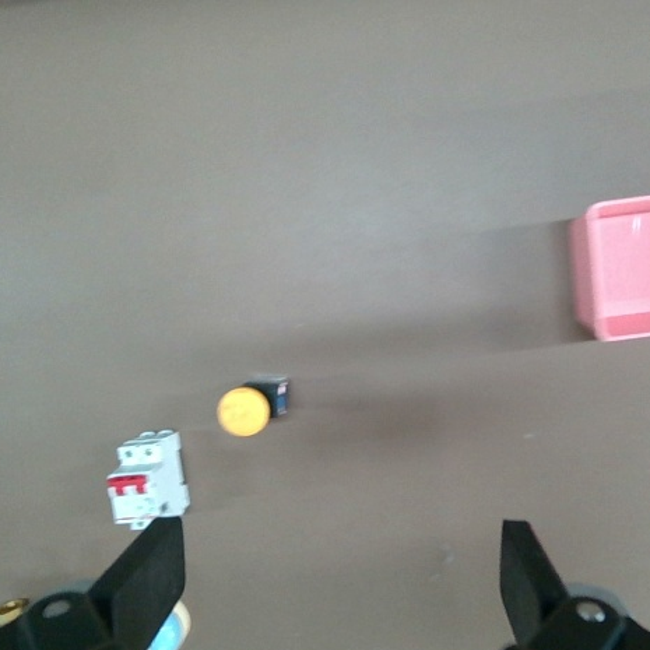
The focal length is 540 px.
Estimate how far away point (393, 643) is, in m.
0.53
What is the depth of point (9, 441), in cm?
50.8
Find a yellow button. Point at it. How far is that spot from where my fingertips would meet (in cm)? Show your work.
Where the fingertips would meet: at (348, 534), depth: about 16.4 cm
Yellow button: at (245, 411), depth: about 42.6 cm
Forward = object depth - fingertip depth = 42.6 - 16.4 = 26.2 cm
Right of the fingertips: about -9.8 cm
Down from the fingertips: about -0.1 cm
Straight-line distance = sqrt(forward^2 + right^2 + down^2) = sqrt(26.2^2 + (-9.8)^2 + (-0.1)^2) = 28.0 cm
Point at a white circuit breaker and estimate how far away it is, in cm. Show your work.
Pixel: (148, 489)
Opposite edges: (108, 486), (181, 474)
Size in the image = sqrt((181 - 108)^2 + (486 - 474)^2) = 74 px
Real size: about 6.7 cm
Distance from the camera = focal length * real size / size in the image = 540 * 6.7 / 74 = 48.9 cm
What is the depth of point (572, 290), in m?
0.49
